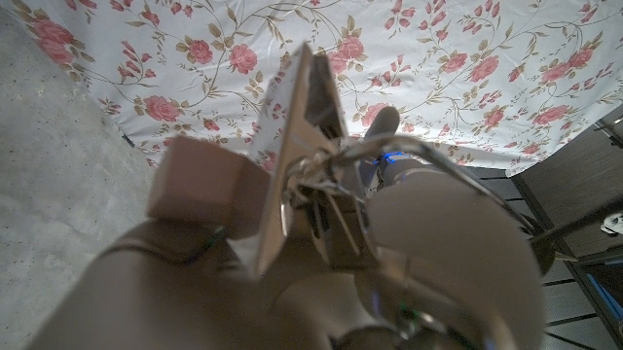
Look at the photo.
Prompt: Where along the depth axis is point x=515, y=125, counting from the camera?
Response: Estimated at 75 cm.

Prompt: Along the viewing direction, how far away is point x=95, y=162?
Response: Its depth is about 66 cm.

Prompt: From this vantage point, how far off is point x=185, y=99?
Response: The camera is 53 cm from point x=185, y=99.

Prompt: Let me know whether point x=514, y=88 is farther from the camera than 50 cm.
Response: yes

